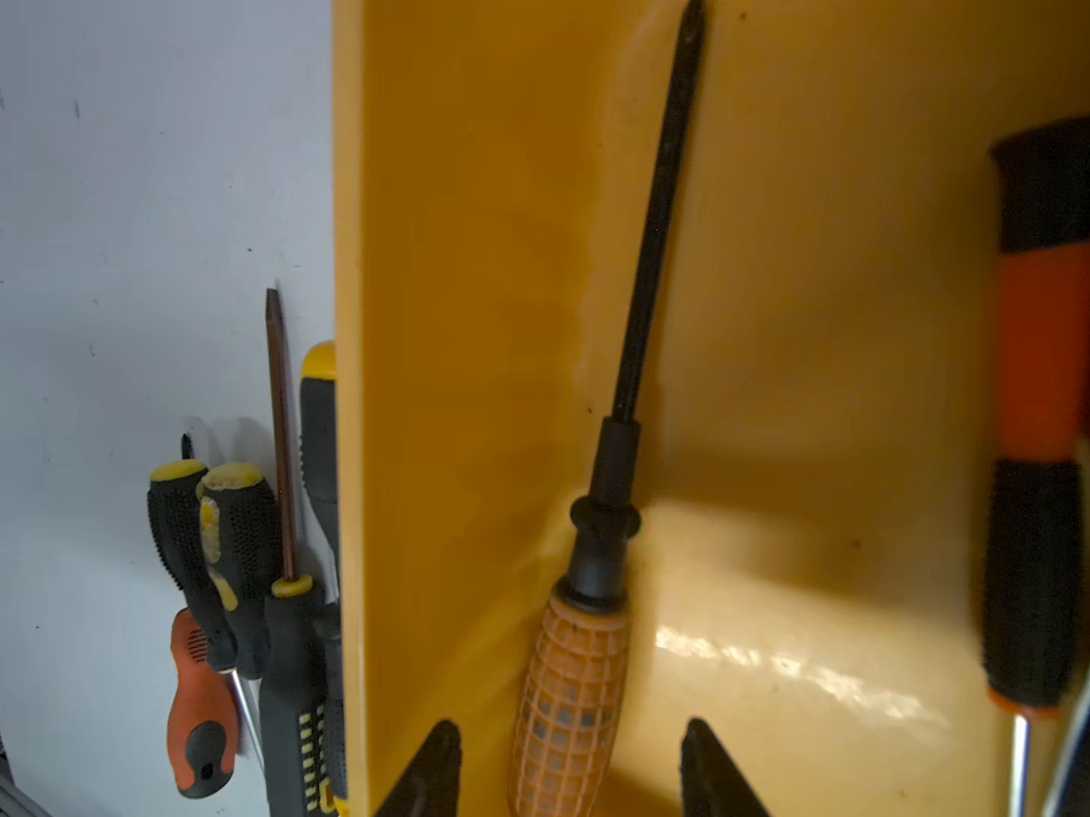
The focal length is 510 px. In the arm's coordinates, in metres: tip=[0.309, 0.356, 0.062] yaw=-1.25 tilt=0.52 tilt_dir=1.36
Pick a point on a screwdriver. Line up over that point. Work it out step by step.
Screwdriver: at (574, 713)
Where the gripper would land: (613, 669)
Gap right in the image ≈ -0.008 m
Gap up in the image ≈ -0.010 m
Image right, in the arm's axes = (cos(yaw), sin(yaw)) = (cos(-1.25), sin(-1.25)) = (0.315, -0.949)
Image up, in the arm's axes = (-sin(yaw), cos(yaw)) = (0.949, 0.315)
Move = gap right * image right + gap up * image up = -0.008 * (0.315, -0.949) + (-0.010) * (0.949, 0.315) = (-0.012, 0.004) m
Goal = tip + move = (0.309, 0.356) + (-0.012, 0.004) = (0.297, 0.360) m
Distance to move = sqrt((-0.012)^2 + 0.004^2) = 0.013 m
Lined up before moving (within 0.02 m)? 0.013 < 0.02, so yes
